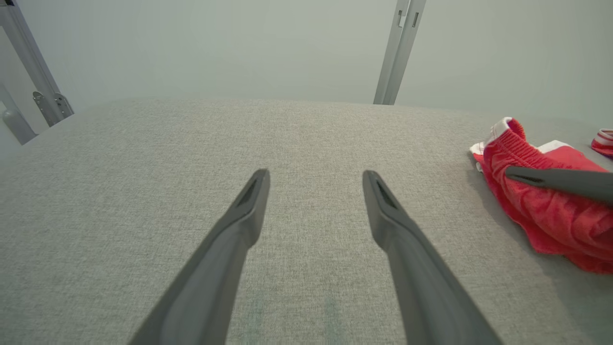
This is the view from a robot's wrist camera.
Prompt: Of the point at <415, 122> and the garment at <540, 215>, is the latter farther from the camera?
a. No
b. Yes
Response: a

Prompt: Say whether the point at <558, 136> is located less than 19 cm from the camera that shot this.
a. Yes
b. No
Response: b

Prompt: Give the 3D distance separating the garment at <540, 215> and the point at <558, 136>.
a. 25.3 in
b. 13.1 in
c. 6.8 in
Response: b

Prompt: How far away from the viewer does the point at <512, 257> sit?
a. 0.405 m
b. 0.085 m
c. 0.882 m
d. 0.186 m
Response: d

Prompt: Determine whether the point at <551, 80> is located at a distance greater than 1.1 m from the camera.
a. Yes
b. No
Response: b

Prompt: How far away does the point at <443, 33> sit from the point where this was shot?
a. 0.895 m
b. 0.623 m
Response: b

